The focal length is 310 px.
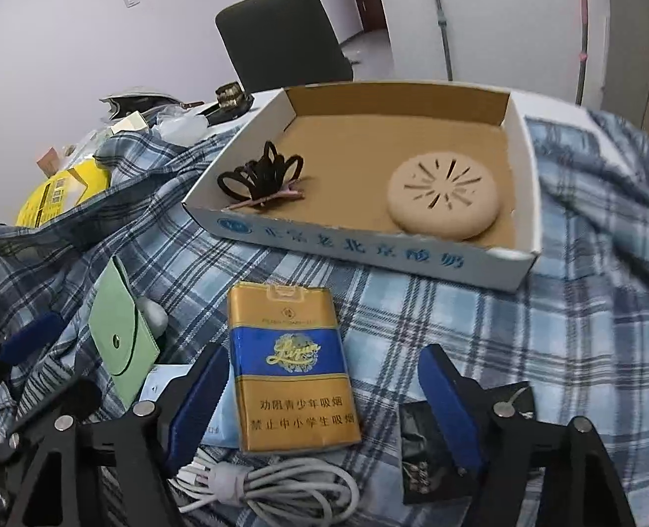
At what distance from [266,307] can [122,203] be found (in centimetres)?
23.0

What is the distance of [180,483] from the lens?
0.407ft

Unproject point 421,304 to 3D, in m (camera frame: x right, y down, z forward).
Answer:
(0.056, 0.023, 0.168)

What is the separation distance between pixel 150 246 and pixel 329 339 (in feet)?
0.691

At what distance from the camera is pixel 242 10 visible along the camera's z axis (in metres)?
0.696

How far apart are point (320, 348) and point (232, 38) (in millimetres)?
1078

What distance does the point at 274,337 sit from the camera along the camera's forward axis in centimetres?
14.0

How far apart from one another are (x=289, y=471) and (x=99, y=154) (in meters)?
0.396

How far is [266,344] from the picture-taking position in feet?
0.445

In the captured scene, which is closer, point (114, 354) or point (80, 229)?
point (114, 354)

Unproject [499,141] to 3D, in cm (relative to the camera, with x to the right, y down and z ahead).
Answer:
(15.7, -11.0, 22.5)

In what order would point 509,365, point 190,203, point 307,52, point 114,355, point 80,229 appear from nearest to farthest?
1. point 509,365
2. point 114,355
3. point 190,203
4. point 80,229
5. point 307,52

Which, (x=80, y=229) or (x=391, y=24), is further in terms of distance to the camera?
(x=391, y=24)

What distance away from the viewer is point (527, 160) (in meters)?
0.159

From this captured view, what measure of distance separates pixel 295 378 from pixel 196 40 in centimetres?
218.2

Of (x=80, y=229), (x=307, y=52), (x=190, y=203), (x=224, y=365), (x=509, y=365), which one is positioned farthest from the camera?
(x=307, y=52)

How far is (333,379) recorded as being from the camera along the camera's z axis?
0.134m

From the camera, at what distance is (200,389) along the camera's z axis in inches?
3.28

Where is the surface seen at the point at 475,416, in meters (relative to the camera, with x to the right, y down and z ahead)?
(0.041, 0.042, 0.068)

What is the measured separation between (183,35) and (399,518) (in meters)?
2.222

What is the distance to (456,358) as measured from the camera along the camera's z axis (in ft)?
0.472

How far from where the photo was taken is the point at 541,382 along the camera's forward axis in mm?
120

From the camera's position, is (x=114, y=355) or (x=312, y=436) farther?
(x=114, y=355)
